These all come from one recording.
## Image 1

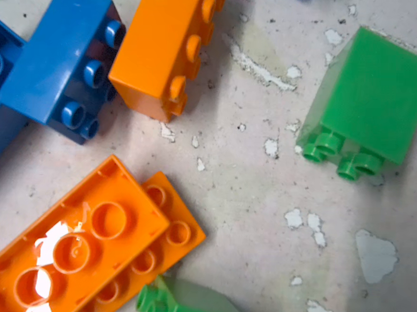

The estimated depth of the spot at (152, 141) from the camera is 14 cm.
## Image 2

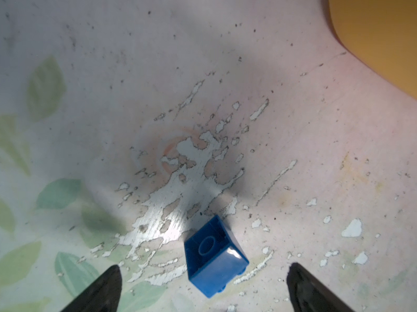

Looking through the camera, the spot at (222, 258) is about 9 cm away.
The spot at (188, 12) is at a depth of 10 cm.
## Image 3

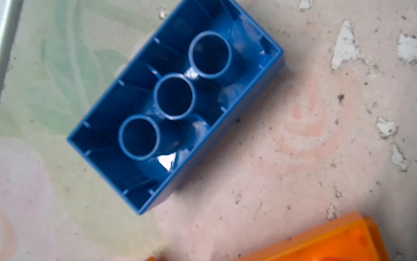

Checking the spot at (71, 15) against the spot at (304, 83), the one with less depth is the spot at (304, 83).
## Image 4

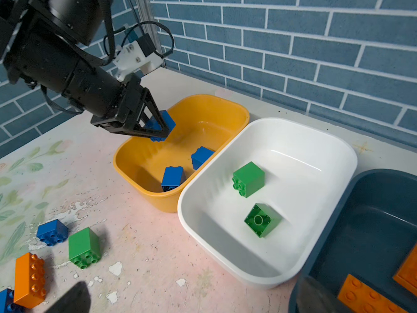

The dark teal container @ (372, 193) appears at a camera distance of 30 cm.
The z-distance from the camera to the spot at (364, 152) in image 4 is 39 cm.
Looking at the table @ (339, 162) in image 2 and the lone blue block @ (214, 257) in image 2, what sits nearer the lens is the lone blue block.
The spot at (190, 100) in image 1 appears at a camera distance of 15 cm.
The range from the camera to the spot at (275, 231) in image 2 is 14 cm.
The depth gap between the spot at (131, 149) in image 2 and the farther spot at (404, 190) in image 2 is 5 cm.
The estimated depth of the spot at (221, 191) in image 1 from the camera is 14 cm.
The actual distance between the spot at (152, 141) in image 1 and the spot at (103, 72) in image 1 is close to 3 cm.
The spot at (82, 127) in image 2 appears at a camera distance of 10 cm.
